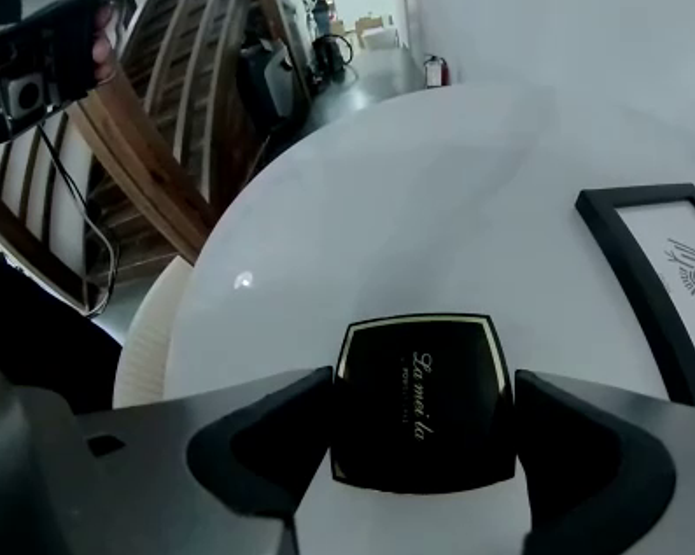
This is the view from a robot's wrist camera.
> is pixel [475, 174] more distant from the lens than pixel [403, 398]
(Y/N)
Y
> the depth at the black square makeup compact at pixel [419, 401]?
roughly 0.095 metres
> Where along the depth axis is pixel [597, 65], counting from the camera?
roughly 0.254 metres
> Find the depth of pixel [477, 272].
roughly 0.135 metres
